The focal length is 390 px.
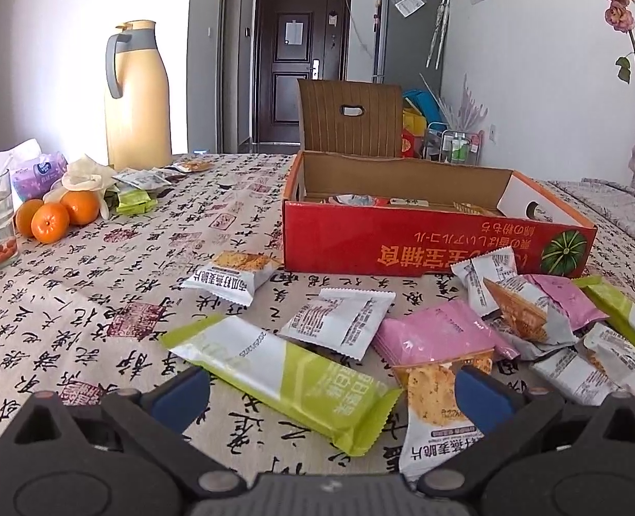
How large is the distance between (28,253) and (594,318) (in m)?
0.62

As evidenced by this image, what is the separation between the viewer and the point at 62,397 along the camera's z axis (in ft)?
0.66

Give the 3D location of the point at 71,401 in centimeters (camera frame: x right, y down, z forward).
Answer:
(-15.9, 8.9, 19.8)

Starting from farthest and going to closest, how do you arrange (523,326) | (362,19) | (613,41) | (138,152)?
(362,19) > (613,41) > (138,152) > (523,326)

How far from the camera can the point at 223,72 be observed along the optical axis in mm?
3609

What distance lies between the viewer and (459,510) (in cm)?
4.8

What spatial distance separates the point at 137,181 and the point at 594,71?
4.666ft

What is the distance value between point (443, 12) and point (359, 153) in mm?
2260

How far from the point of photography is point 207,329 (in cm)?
25.0

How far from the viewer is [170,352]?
24.9 centimetres

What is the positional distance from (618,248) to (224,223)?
1.925 ft

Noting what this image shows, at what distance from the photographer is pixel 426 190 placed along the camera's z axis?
1.805 feet

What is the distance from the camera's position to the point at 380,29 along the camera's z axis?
279.5 centimetres

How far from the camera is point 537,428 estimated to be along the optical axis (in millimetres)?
69

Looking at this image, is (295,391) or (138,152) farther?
(138,152)

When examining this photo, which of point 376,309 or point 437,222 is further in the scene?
point 437,222

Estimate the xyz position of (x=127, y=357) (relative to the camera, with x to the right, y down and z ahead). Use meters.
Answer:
(-0.136, 0.069, 0.245)

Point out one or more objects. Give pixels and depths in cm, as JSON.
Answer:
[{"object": "tablecloth", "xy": [83, 301], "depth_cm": 29.4}, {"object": "long green bar", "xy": [289, 383], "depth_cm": 21.0}, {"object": "yellow jug", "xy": [137, 95], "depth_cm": 63.4}]
